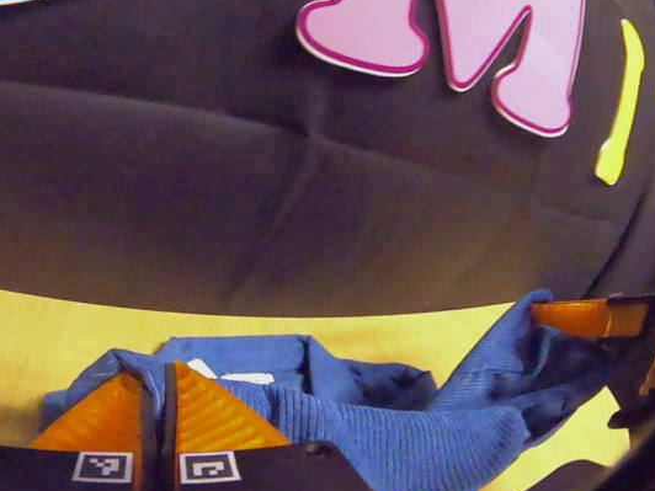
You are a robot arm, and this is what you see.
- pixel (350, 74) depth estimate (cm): 28.3
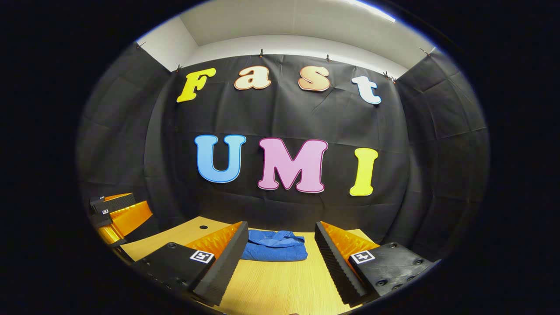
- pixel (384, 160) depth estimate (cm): 69.6
